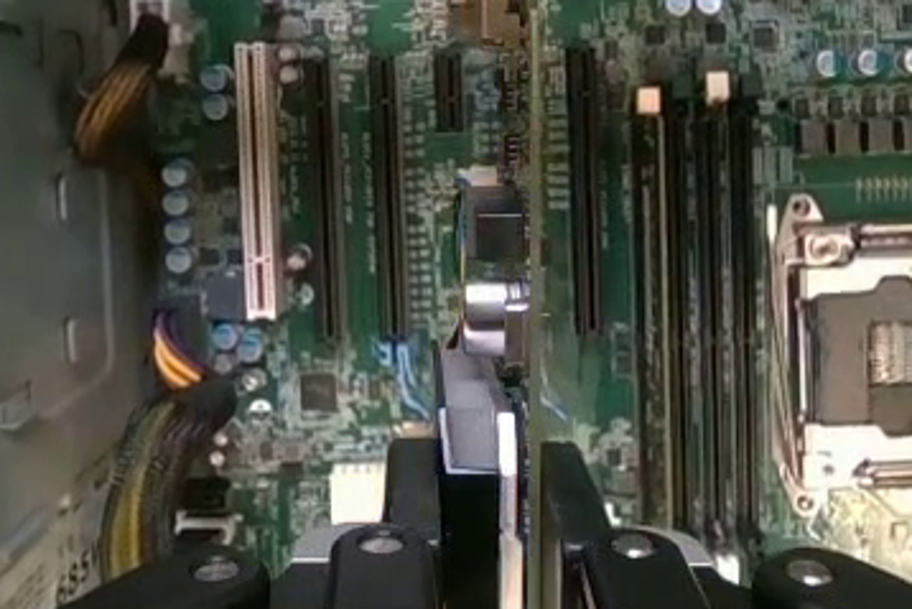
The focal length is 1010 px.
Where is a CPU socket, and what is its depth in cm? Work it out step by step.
Location: (897, 317)
Opposite edges: (892, 224), (896, 486)
Size in the image = √((896 - 892)² + (486 - 224)²) = 262 px
True size ≈ 8.2 cm
Depth = focal length · true size / size in the image = 1010 · 8.2 / 262 = 31.6 cm
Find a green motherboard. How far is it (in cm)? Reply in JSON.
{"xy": [857, 57], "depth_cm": 30.3}
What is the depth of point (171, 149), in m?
0.32
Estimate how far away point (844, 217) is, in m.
0.31
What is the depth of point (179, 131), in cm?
32.2
